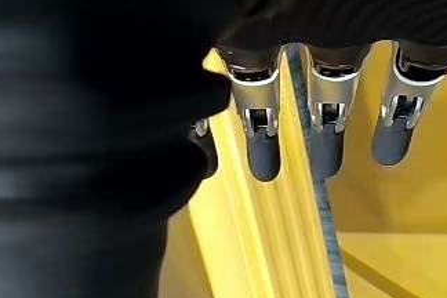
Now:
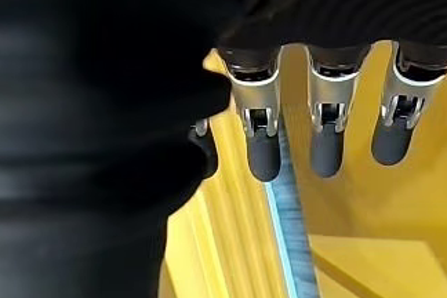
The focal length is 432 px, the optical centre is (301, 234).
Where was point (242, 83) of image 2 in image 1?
on the gripper
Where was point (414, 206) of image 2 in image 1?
out of view
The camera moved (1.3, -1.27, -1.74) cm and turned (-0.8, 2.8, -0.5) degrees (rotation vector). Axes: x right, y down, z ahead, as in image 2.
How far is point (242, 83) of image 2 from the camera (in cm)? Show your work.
Same point in image 1: it moves with the camera, so can't triangulate
Depth ≈ 14.1 cm
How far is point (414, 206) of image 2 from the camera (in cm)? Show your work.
Same point in image 1: out of view, so can't triangulate
Depth ≈ 52.8 cm
